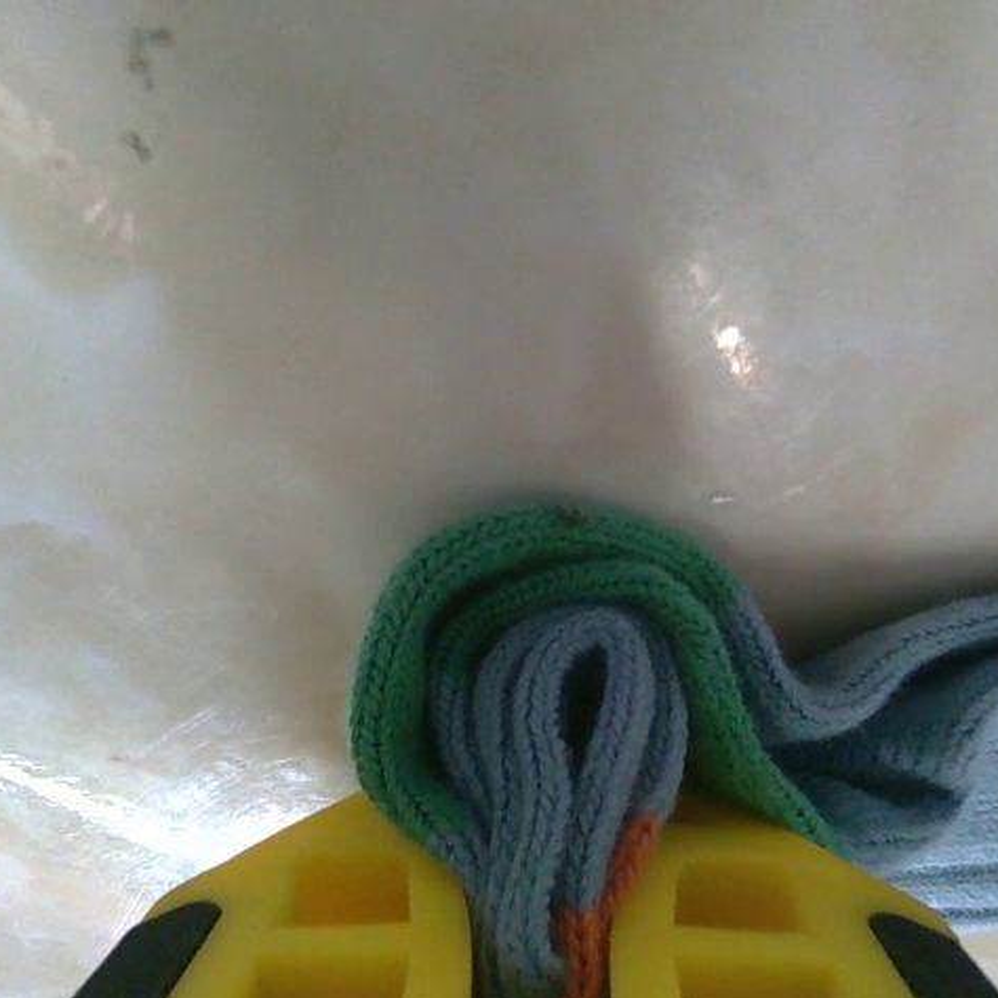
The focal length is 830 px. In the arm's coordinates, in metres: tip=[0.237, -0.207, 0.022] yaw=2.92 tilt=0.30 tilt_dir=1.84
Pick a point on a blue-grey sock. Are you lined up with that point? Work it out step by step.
Blue-grey sock: at (552, 674)
Where the gripper would land: (527, 727)
Error right in the image ≈ 0.000 m
Error up in the image ≈ 0.027 m
Image right, in the arm's axes = (cos(yaw), sin(yaw)) = (cos(2.92), sin(2.92)) = (-0.976, 0.220)
Image up, in the arm's axes = (-sin(yaw), cos(yaw)) = (-0.220, -0.976)
Move = error right * image right + error up * image up = 0.000 * (-0.976, 0.220) + 0.027 * (-0.220, -0.976) = (-0.006, -0.026) m
Goal = tip + move = (0.237, -0.207) + (-0.006, -0.026) = (0.231, -0.233) m
Distance to move = sqrt((-0.006)^2 + (-0.026)^2) = 0.027 m
Lined up (within 0.02 m)? 0.027 >= 0.02, so no
